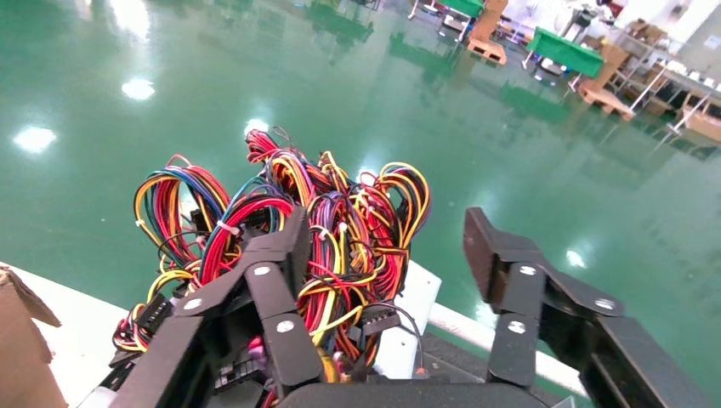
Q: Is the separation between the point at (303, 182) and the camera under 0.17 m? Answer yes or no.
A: No
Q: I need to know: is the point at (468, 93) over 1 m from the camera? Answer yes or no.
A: Yes
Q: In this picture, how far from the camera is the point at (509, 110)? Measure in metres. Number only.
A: 3.40
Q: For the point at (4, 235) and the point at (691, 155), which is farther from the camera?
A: point at (691, 155)
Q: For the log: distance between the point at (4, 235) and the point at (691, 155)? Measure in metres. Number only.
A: 5.67
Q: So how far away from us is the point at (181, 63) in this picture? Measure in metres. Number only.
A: 2.32
